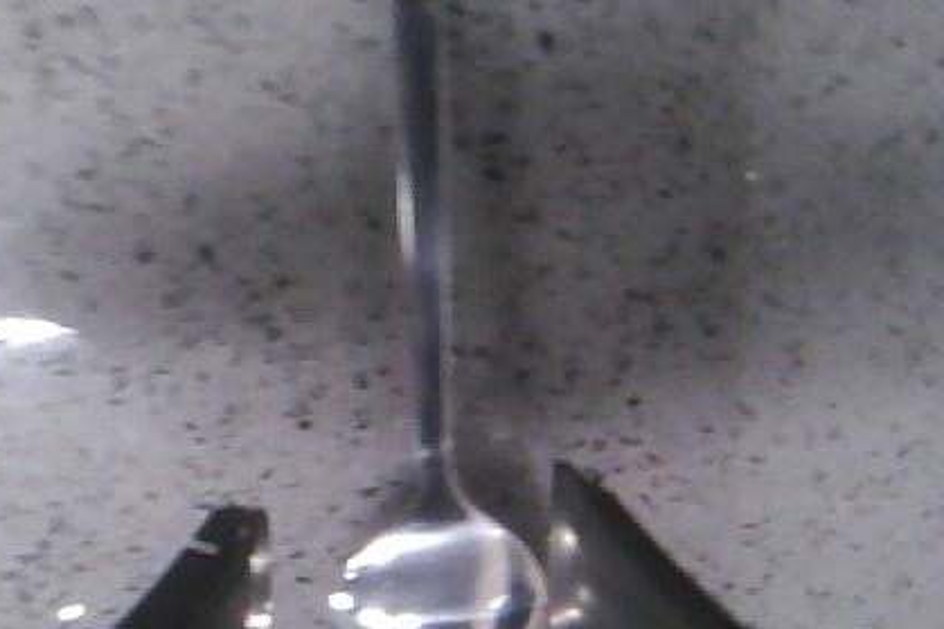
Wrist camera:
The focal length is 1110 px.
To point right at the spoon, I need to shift 0.1 inches to the right and 1.7 inches down.
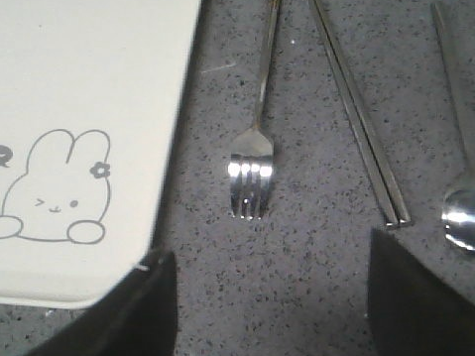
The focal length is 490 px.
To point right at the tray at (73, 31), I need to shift 5.4 inches to the left and 1.1 inches up.
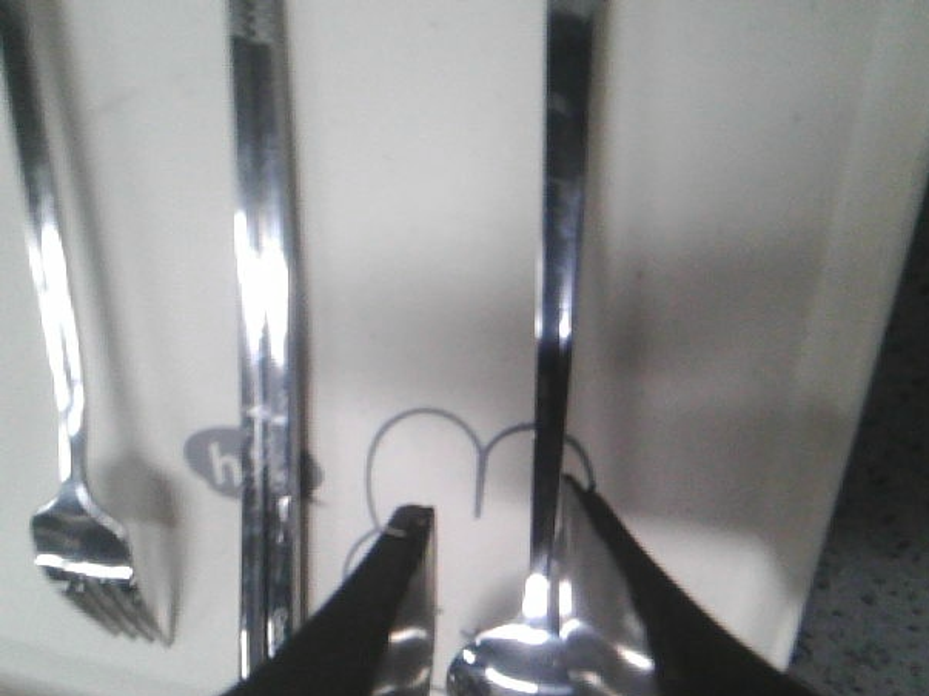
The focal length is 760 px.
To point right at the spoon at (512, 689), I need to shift 0.1 inches to the right and 2.1 inches down.
